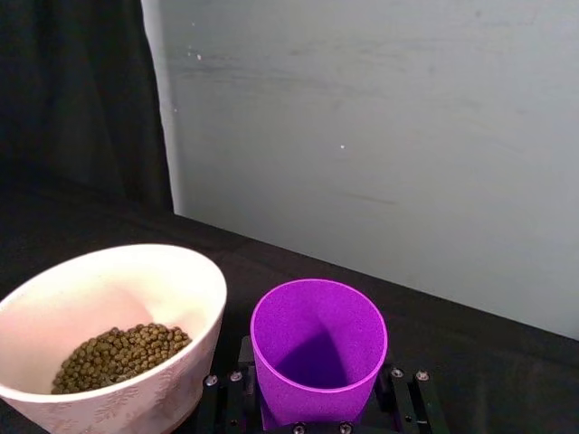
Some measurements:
Input: Check whether the distance from the camera to pixel [155, 363] is below 500 mm.
Output: yes
Input: What distance is pixel [502, 220] from the camera at (millimetres)? A rough figure will do. Number only.
Output: 579
Input: Can you tell how far pixel [477, 159] is from the camera (millimetres)? A rough figure will do. Number only.
Output: 561
Input: Quick one: how much further out is pixel [378, 193] than pixel [31, 413] (millimetres)? A rough figure will do. Number only.
Output: 513
Input: In this picture, how far from the camera is pixel [317, 401] (millimetres)? A rough figure will do. Number only.
Output: 111
Input: Can you tell how far pixel [142, 230] is from the camera (millimetres)? A rough figure will do. Number only.
Output: 452
Input: What's the distance between pixel [142, 230] and pixel [155, 363] (millimetres)? A rough figure will do. Number only.
Output: 248
Input: How distant is pixel [378, 193] from pixel [31, 413] (millimetres)? A rough figure will do. Number only.
Output: 600
